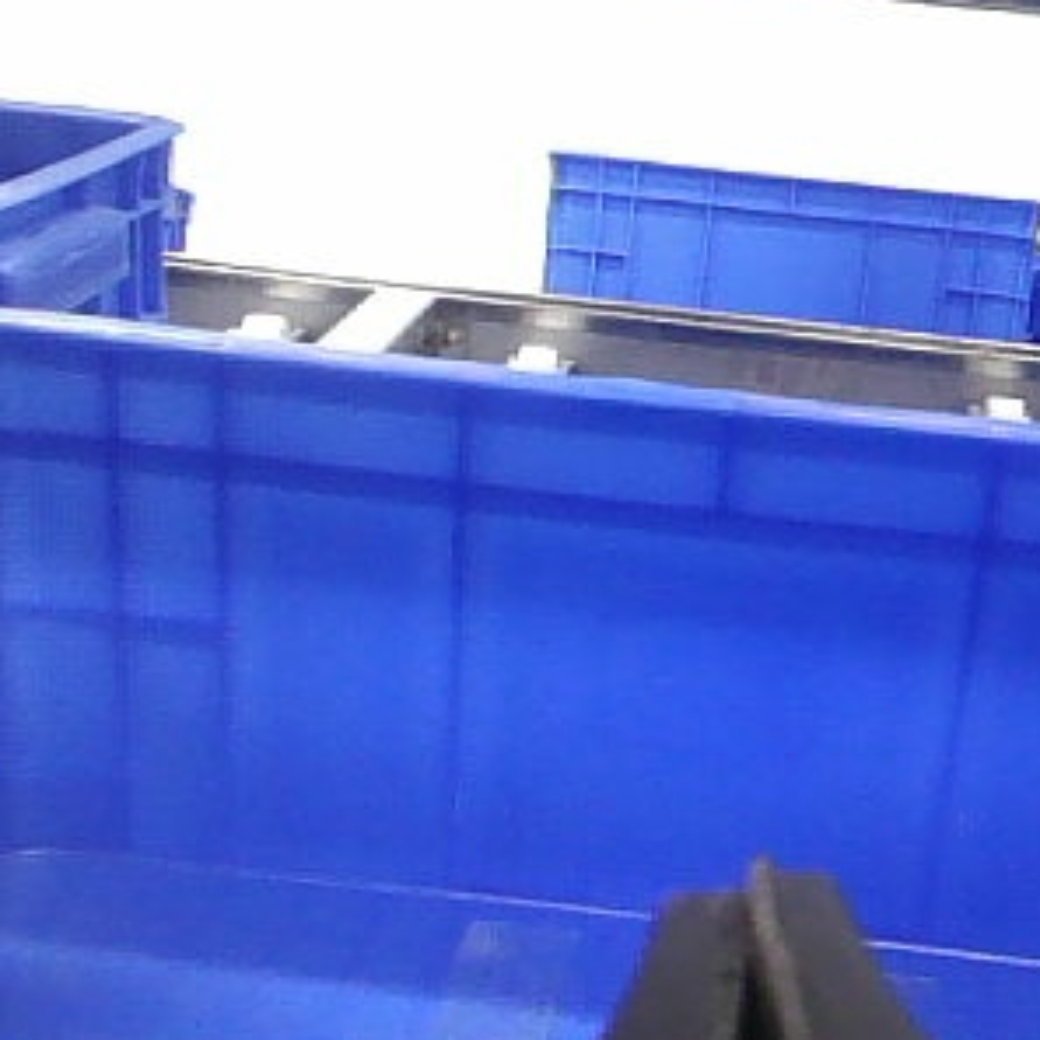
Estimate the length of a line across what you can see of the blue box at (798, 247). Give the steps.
Actual span ≈ 42.4 cm
Endpoints: (551, 222), (1035, 272)
Span in pixels = √((1035 - 551)² + (272 - 222)²) = 487 px
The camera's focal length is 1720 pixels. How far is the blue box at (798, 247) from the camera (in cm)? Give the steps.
Distance from the camera = focal length × actual span / span in pixels = 1720 × 42.4 / 487 = 149.7 cm
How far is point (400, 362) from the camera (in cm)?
45.3
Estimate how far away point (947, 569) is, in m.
0.455
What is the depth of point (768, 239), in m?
1.501
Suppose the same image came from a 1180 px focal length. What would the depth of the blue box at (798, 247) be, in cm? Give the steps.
Distance from the camera = focal length × actual span / span in pixels = 1180 × 42.4 / 487 = 102.7 cm
